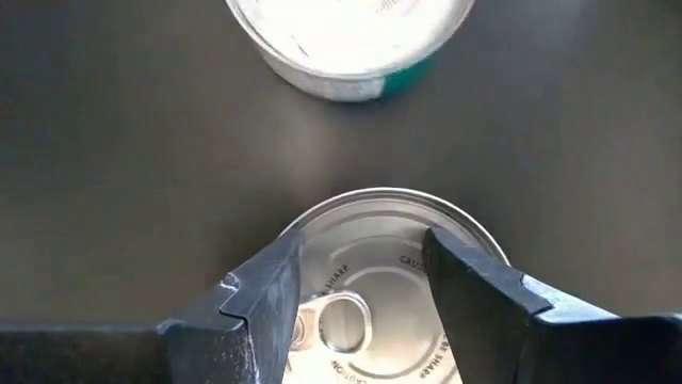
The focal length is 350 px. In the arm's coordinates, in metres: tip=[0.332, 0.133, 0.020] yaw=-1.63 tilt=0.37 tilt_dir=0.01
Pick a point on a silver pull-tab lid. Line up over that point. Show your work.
Silver pull-tab lid: at (373, 304)
Going straight down, the gripper lands at: (371, 248)
Gap right in the image ≈ 0.001 m
Gap up in the image ≈ -0.020 m
Image right, in the arm's axes = (cos(yaw), sin(yaw)) = (cos(-1.63), sin(-1.63)) = (-0.059, -0.998)
Image up, in the arm's axes = (-sin(yaw), cos(yaw)) = (0.998, -0.059)
Move = gap right × image right + gap up × image up = 0.001 × (-0.059, -0.998) + (-0.020) × (0.998, -0.059) = (-0.020, 0.000) m
Goal = tip + move = (0.332, 0.133) + (-0.020, 0.000) = (0.312, 0.133) m
Distance to move = √((-0.020)² + 0.000²) = 0.02000 m
Lined up before moving (within 0.02 m)? 0.02000 ≥ 0.02, so no
